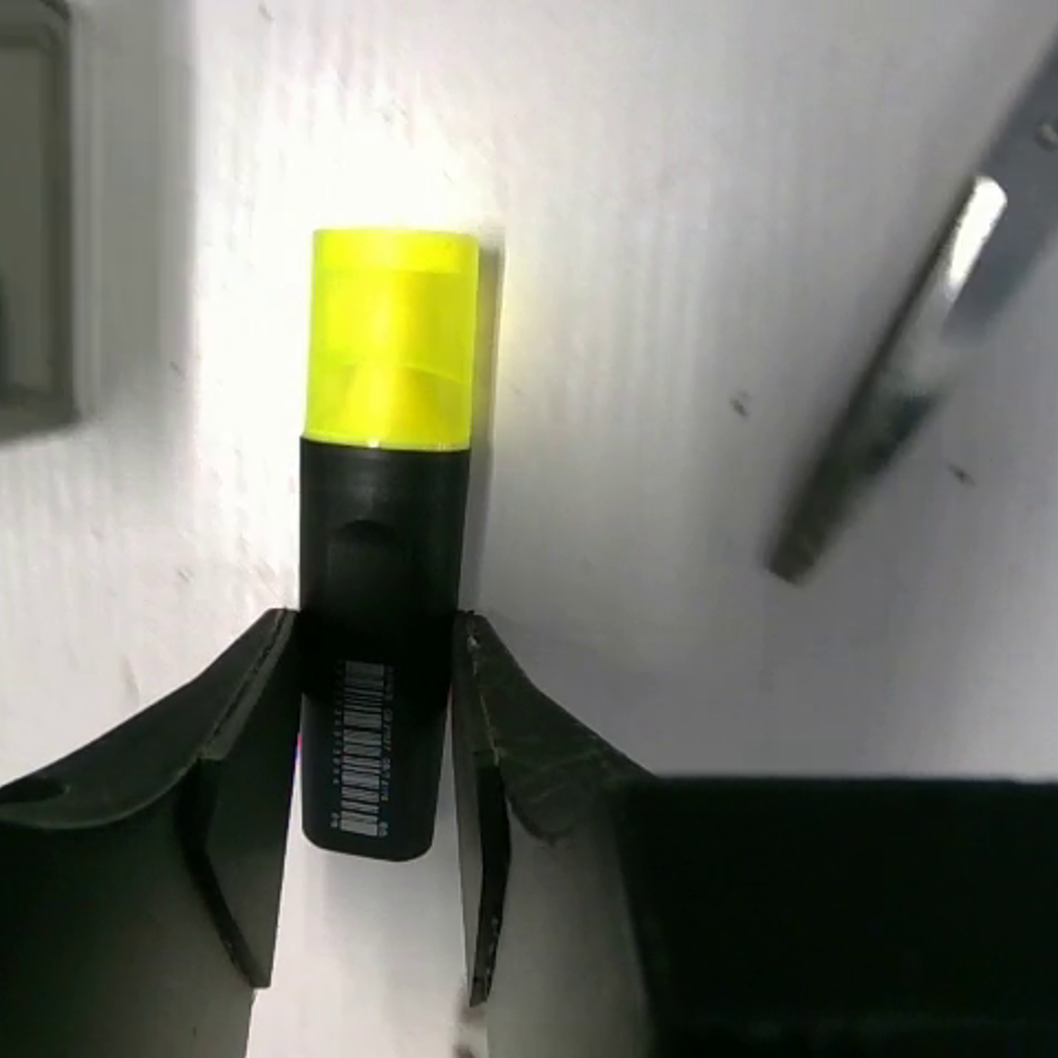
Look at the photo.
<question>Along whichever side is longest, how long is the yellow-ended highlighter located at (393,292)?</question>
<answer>I make the yellow-ended highlighter located at (393,292) about 10 centimeters.</answer>
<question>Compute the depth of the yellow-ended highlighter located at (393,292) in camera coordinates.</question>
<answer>Looks like 12 centimeters.</answer>
